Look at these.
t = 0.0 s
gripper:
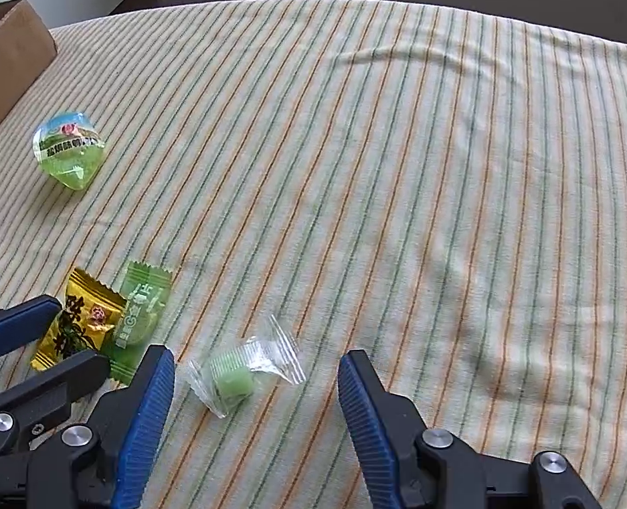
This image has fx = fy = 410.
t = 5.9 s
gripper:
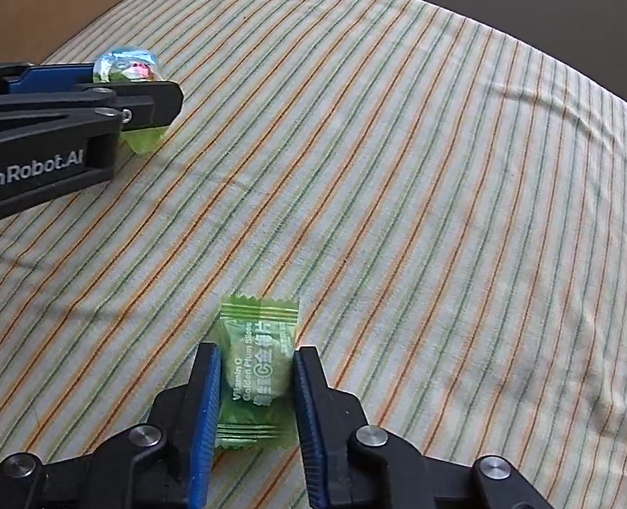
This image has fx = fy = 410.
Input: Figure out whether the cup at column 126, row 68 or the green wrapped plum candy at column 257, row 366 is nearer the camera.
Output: the green wrapped plum candy
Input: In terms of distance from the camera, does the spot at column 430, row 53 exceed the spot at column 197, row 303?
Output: yes
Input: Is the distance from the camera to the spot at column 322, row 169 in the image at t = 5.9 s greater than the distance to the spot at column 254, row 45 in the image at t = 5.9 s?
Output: no
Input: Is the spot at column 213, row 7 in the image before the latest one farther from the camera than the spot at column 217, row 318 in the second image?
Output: yes
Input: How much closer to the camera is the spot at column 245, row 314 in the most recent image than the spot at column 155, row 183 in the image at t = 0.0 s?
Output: 2.3 inches
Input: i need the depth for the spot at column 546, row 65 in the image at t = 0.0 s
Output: ~7.2 inches
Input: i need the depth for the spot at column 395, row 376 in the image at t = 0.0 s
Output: ~5.1 inches
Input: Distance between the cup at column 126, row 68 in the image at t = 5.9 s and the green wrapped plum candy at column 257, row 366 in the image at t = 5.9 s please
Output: ~5.2 inches
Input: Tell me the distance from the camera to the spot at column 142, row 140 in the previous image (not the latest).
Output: ~7.8 inches
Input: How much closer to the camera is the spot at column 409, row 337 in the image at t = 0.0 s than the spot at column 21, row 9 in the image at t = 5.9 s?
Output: 0.8 inches
